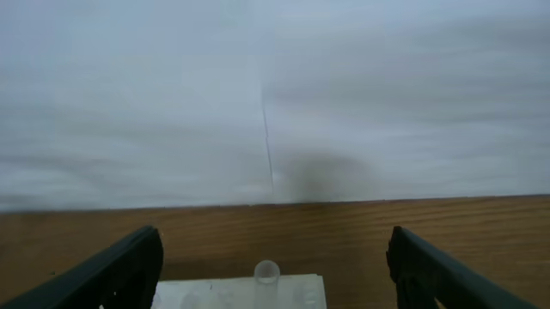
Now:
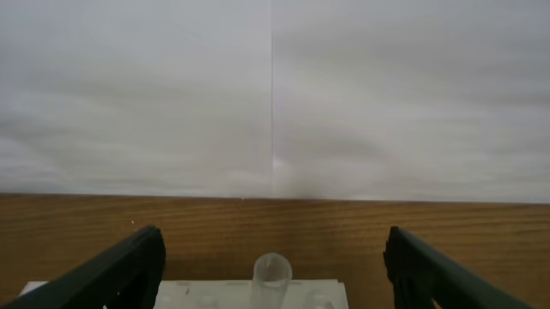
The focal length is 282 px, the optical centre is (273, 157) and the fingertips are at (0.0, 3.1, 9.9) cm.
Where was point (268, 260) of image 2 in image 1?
[264, 265]
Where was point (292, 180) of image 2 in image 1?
[292, 189]
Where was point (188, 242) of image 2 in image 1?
[207, 245]
